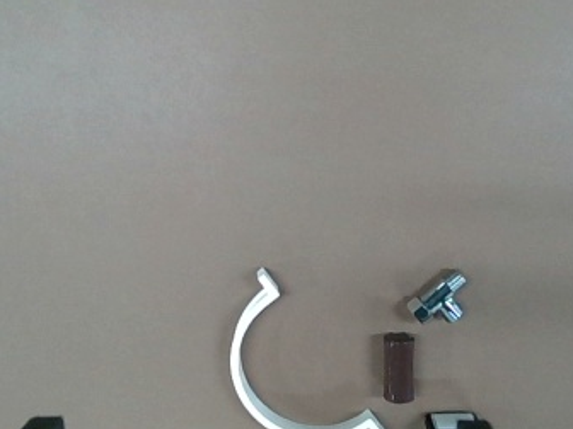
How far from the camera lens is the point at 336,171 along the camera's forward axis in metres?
0.617

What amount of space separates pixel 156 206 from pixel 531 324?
37.7 cm

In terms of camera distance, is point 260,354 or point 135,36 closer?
point 135,36

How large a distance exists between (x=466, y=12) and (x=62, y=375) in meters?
0.515

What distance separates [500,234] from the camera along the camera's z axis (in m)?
0.623

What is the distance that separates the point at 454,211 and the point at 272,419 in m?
0.265

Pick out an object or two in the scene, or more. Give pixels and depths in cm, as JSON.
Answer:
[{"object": "shiny metal fitting", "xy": [439, 298], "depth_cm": 61.8}, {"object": "ribbed brown block", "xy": [396, 368], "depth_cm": 62.0}, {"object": "curved white clip", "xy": [256, 404], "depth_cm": 63.8}]

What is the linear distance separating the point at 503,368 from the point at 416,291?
0.383 feet

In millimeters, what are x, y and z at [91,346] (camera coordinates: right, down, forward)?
(-189, 128, 644)

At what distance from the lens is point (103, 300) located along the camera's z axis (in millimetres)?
637

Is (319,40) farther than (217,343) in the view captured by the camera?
No

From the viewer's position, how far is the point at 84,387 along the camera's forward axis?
64.9 cm

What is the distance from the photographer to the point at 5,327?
0.642 m

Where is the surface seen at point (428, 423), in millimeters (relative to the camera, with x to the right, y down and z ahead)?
(138, 203, 640)

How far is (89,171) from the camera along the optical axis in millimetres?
621

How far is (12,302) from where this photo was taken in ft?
2.096

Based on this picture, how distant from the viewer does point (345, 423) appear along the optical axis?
649 millimetres
